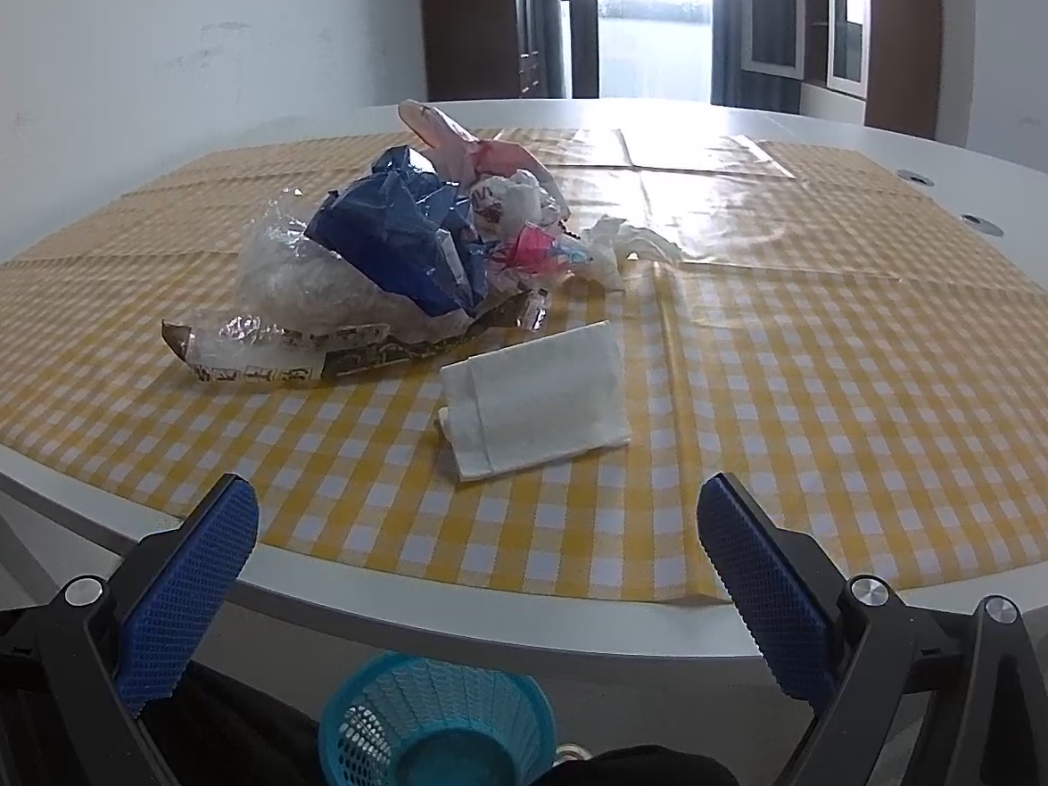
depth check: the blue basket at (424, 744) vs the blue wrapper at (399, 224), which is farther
The blue basket.
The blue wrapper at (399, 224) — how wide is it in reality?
91 mm.
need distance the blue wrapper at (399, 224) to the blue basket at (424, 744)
810 mm.
